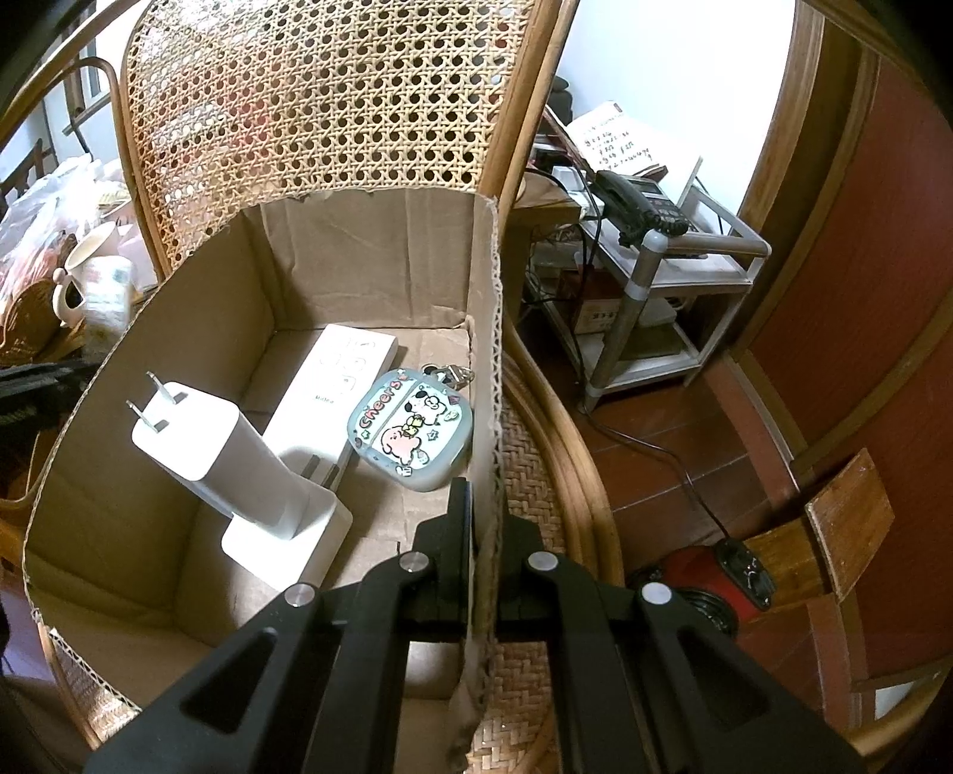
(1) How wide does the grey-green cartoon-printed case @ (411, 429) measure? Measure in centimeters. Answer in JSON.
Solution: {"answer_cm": 6.3}
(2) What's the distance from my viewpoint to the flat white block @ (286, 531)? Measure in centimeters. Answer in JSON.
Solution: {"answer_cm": 13.4}
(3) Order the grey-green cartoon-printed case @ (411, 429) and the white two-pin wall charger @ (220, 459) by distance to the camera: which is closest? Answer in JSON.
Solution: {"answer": "white two-pin wall charger"}
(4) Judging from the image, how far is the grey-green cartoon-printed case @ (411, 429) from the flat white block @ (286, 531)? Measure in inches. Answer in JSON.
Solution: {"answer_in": 3.0}
